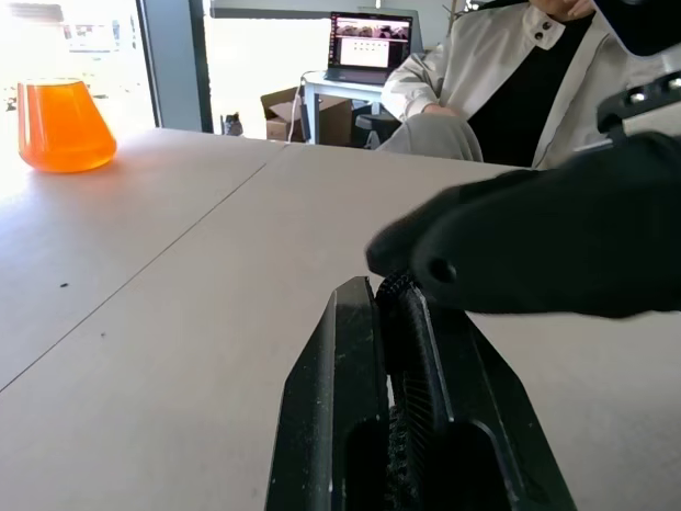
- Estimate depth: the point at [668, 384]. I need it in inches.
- 9.6 in
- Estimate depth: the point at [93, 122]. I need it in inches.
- 19.6 in
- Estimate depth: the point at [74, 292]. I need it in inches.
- 11.7 in
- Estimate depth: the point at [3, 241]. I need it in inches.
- 13.9 in
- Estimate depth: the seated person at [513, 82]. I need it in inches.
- 37.4 in
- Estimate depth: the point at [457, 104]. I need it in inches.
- 40.6 in
